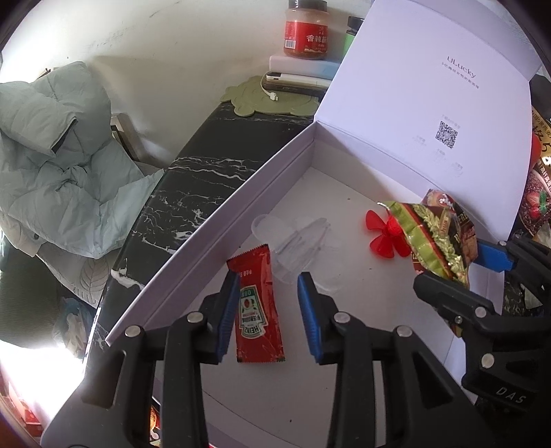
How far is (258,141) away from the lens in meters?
0.24

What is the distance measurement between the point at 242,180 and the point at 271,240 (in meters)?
0.07

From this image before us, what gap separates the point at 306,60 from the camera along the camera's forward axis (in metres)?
0.25

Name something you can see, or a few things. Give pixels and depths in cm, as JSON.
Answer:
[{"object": "Heinz ketchup packet", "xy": [258, 306], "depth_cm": 12.3}, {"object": "raised lid", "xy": [430, 102], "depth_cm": 12.3}, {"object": "red propeller", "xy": [383, 234], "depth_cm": 16.8}, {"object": "dark marble counter", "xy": [193, 186], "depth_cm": 20.1}, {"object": "open white box", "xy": [214, 220], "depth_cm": 11.7}]

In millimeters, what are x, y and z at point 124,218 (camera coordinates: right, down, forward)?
(-371, -12, 427)

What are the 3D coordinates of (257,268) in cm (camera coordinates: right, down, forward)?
(-1.2, 2.9, 13.5)

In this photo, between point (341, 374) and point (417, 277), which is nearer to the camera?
point (341, 374)

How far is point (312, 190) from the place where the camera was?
7.67 inches

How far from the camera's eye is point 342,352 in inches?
2.44

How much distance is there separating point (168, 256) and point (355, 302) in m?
0.15

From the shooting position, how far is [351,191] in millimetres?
197

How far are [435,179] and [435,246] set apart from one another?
0.258ft

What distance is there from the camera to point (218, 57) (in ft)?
1.04

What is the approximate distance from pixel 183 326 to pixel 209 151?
20.5 centimetres

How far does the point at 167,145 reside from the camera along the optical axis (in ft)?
1.88

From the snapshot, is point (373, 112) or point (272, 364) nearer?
point (272, 364)

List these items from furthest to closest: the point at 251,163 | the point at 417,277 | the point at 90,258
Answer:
the point at 90,258
the point at 251,163
the point at 417,277

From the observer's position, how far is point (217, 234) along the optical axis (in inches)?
4.98
